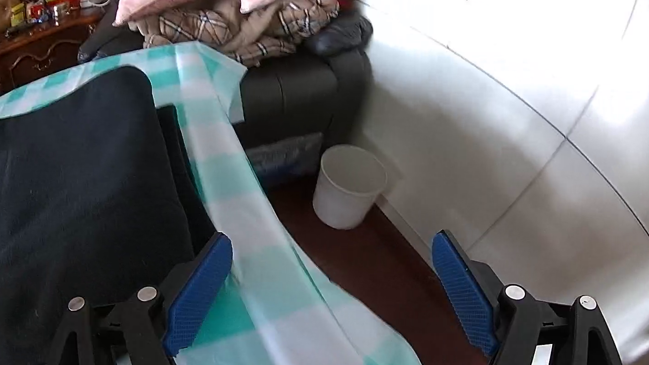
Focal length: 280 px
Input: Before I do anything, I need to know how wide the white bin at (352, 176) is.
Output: Around 20.6 centimeters, I'd say.
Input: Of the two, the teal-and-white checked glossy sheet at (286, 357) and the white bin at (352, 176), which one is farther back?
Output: It would be the white bin.
